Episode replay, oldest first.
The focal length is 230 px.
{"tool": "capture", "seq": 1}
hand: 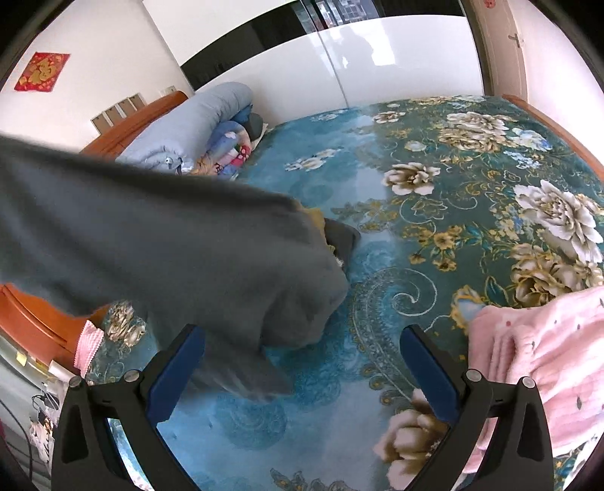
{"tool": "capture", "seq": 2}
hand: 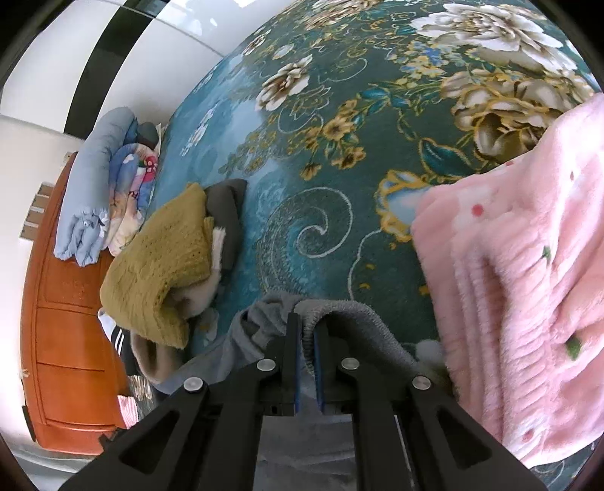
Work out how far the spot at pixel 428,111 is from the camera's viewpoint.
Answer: approximately 183 mm
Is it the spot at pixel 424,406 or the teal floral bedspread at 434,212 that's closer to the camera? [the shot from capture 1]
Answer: the spot at pixel 424,406
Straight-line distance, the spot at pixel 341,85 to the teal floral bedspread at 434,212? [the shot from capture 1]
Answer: approximately 1309 mm
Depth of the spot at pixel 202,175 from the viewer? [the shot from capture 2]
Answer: approximately 490 mm
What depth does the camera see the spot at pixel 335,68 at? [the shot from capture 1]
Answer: approximately 1109 mm
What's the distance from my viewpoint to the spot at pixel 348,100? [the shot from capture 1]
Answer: approximately 1280 mm
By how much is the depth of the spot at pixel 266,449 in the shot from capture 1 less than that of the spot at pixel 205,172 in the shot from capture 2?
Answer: 218 mm
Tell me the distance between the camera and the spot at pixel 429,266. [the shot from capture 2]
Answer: approximately 141 mm
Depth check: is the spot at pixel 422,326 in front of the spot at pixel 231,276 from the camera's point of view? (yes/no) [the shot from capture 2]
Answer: yes
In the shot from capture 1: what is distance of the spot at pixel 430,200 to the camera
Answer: approximately 448 mm
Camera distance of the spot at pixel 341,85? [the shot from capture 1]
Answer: approximately 1201 mm
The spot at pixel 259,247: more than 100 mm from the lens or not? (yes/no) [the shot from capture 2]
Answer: yes
